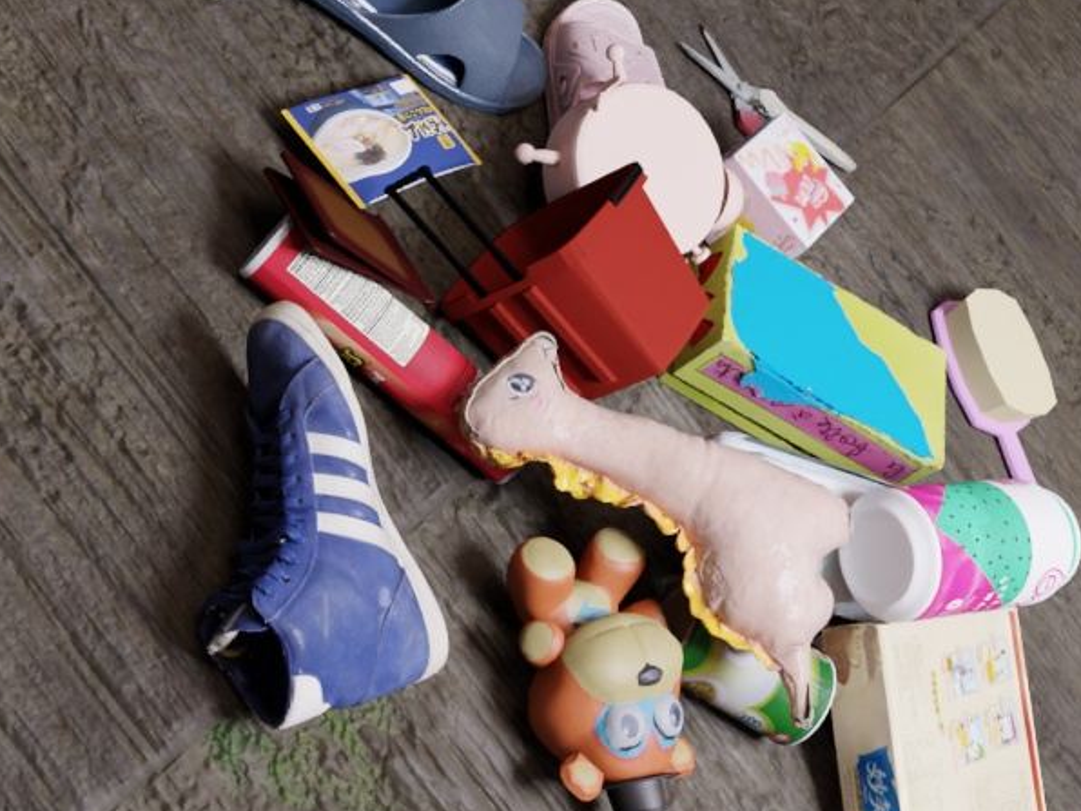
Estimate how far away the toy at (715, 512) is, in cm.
102.4
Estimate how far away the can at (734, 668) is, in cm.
109.6
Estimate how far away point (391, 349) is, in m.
1.033
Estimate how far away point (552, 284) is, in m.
1.047
